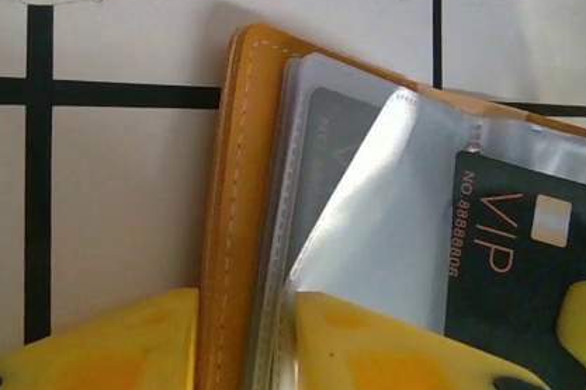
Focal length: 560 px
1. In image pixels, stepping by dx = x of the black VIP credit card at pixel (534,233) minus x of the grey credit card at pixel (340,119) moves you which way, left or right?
Right
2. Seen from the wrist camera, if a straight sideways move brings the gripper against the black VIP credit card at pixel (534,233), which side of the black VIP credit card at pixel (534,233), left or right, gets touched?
Left
